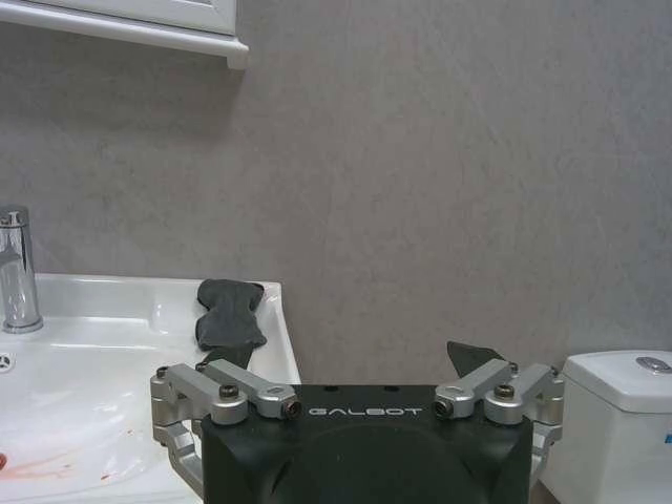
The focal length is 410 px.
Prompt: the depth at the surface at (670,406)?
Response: 81.5 centimetres

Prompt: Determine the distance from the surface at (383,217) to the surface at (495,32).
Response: 39.6 centimetres

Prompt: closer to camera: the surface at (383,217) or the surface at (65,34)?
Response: the surface at (65,34)

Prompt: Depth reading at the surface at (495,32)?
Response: 74.7 centimetres

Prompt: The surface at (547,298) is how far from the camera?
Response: 91.5 centimetres

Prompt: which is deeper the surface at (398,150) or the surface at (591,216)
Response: the surface at (591,216)

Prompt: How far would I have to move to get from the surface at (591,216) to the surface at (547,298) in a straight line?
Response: 20.2 centimetres

